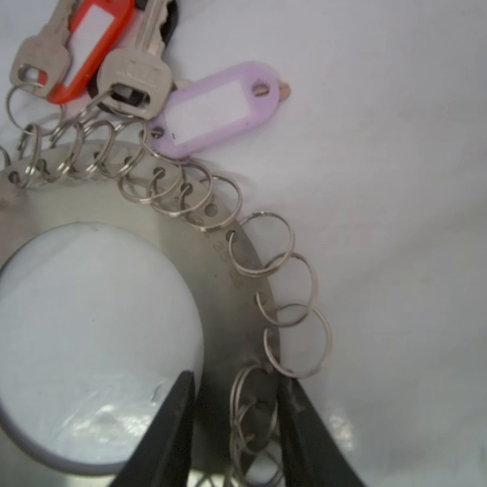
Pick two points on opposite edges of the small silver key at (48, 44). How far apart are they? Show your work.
True size ≈ 1.7 cm
Opposite edges: (31, 36), (70, 55)
Apparent size = √((70 - 31)² + (55 - 36)²) = 43 px
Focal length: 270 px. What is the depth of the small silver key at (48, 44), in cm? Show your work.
Distance from the camera = focal length · true size / apparent size = 270 · 1.7 / 43 = 10.7 cm
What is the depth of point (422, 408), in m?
0.10
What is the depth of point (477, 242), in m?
0.09
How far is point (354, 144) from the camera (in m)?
0.10
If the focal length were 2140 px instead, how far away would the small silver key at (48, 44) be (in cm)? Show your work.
Distance from the camera = focal length · true size / apparent size = 2140 · 1.7 / 43 = 84.6 cm
